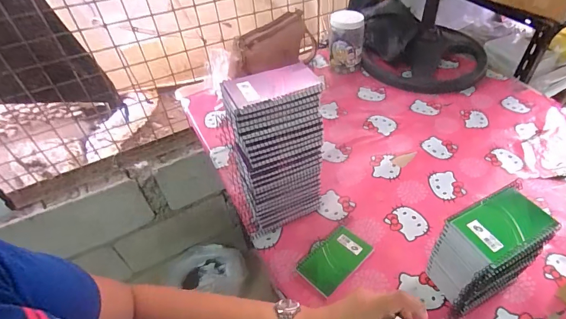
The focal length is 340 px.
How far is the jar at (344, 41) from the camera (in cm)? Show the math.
Edges: (346, 9), (346, 73)
True size: about 19.5 cm
Size in pixels = 73 - 9 = 64 px
Distance from the camera = focal length * true size / size in pixels = 340 * 19.5 / 64 = 103.6 cm
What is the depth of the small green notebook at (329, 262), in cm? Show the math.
Edges: (356, 235), (309, 284)
True size: about 12.6 cm
Size in pixels = sqrt((356 - 309)^2 + (284 - 235)^2) = 68 px
Distance from the camera = focal length * true size / size in pixels = 340 * 12.6 / 68 = 63.0 cm
